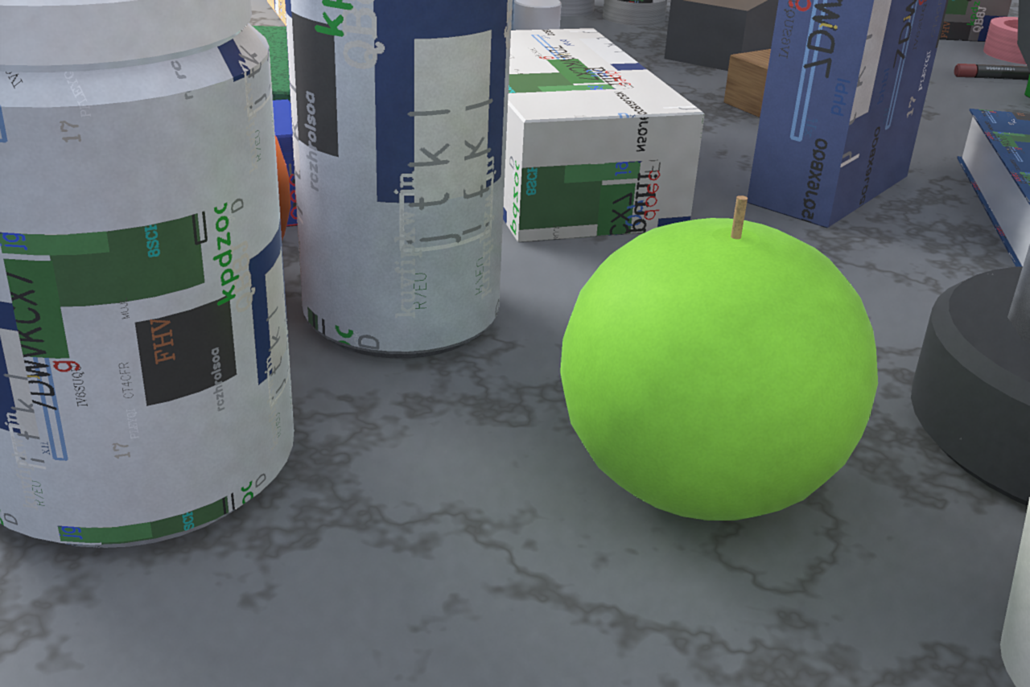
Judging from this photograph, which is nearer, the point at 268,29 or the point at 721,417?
the point at 721,417

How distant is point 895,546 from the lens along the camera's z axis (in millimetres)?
283

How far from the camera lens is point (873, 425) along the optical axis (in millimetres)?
332

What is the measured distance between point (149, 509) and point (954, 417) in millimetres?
215

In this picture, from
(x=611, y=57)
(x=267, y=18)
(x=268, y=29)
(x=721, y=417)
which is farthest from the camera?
(x=267, y=18)

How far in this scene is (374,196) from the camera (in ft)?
1.054

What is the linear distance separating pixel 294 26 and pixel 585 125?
0.448ft

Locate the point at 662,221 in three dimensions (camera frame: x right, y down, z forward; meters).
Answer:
(0.059, -0.049, 0.446)

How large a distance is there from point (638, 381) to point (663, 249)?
0.112 ft

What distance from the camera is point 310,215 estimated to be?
0.337m

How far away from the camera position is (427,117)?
31.1cm

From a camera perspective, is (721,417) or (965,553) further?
(965,553)

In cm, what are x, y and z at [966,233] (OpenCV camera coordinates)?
(18.8, -4.6, 46.2)

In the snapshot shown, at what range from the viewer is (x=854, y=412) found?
0.848ft

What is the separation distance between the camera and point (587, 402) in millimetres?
267

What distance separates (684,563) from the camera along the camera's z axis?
27.3cm

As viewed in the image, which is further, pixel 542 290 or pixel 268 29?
pixel 268 29

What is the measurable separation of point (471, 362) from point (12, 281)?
0.511ft

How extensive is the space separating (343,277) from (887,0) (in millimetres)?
239

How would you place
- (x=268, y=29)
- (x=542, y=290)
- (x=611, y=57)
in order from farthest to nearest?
(x=268, y=29) → (x=611, y=57) → (x=542, y=290)

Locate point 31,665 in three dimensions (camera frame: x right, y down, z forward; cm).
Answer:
(-10.3, 6.9, 23.5)

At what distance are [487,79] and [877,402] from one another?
0.155 metres

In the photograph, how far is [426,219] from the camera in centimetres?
32.6
